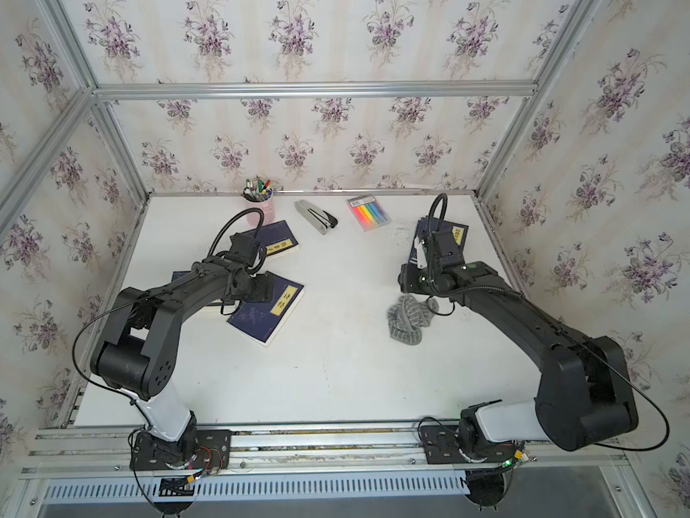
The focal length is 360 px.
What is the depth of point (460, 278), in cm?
61.7
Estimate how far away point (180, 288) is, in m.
0.551
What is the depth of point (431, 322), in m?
0.926
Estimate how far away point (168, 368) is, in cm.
49.7
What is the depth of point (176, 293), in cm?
53.7
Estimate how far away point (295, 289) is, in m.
0.969
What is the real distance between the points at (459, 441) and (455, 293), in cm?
35.1
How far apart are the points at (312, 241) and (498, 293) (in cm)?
61.6
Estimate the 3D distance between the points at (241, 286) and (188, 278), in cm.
14.4
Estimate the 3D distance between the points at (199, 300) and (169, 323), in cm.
10.9
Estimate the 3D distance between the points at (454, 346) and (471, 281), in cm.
39.5
